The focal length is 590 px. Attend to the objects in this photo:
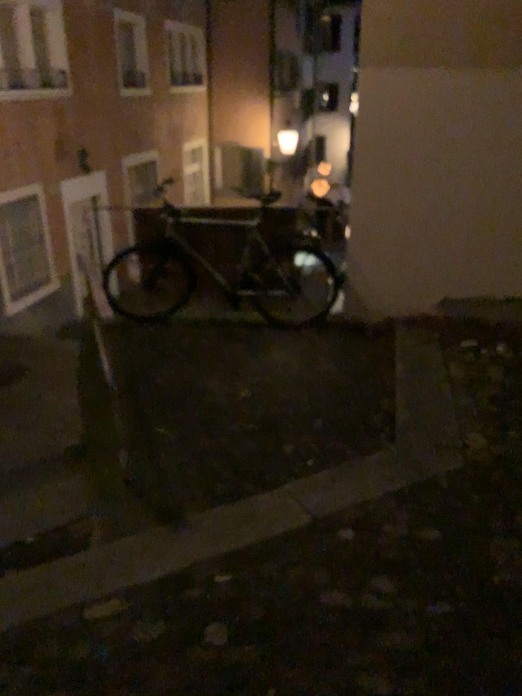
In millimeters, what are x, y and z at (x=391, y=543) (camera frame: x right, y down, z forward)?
(493, 761, 2191)

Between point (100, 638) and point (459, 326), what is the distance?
3261 millimetres

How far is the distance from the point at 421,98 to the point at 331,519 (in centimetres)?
289

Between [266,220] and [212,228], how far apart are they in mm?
431

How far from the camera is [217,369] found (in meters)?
3.92

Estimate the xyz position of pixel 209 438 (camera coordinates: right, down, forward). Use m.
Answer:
(-0.27, 0.53, 3.16)

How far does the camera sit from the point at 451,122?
12.8ft

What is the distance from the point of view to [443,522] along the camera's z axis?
231 cm

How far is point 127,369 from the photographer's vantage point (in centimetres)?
392

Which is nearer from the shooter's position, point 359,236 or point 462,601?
point 462,601

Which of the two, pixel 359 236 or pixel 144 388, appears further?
pixel 359 236

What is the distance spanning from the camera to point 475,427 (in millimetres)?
2982

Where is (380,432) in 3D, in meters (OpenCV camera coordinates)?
(0.64, 0.49, 3.09)

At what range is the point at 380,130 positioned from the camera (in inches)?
158

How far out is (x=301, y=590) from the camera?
78.5 inches

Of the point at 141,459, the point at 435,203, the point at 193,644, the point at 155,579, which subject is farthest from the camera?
the point at 435,203

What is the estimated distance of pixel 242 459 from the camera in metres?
2.96

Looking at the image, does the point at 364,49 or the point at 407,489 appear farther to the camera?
the point at 364,49

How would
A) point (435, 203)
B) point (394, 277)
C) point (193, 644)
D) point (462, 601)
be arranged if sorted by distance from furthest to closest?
1. point (394, 277)
2. point (435, 203)
3. point (462, 601)
4. point (193, 644)

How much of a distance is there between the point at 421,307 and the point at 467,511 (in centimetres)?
228

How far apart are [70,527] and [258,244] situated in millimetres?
2739

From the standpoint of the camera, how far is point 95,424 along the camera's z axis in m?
3.25

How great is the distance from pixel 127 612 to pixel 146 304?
3.08m
